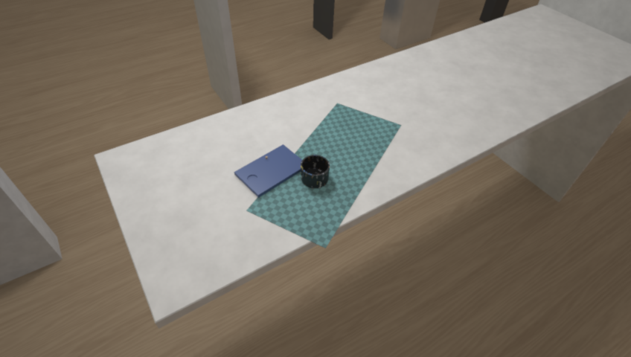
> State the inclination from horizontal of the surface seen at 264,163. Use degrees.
0
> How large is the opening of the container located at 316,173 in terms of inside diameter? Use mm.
64
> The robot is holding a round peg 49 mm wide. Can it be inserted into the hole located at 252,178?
no
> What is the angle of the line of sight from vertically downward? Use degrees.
43
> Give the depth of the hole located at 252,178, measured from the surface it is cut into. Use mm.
3
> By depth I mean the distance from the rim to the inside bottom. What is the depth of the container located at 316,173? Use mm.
44
